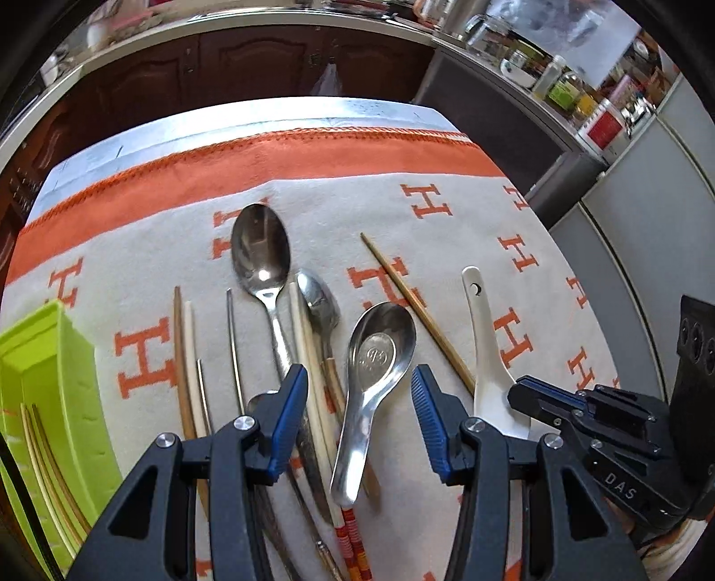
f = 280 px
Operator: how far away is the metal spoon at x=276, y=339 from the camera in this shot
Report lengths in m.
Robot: 0.159 m
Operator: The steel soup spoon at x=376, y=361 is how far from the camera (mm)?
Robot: 163 mm
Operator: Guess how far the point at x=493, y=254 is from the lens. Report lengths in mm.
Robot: 245 mm
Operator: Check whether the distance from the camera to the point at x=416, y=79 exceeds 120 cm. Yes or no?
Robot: no
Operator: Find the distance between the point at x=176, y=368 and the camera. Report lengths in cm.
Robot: 13.6 cm
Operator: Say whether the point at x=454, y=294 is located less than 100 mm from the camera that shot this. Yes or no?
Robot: no
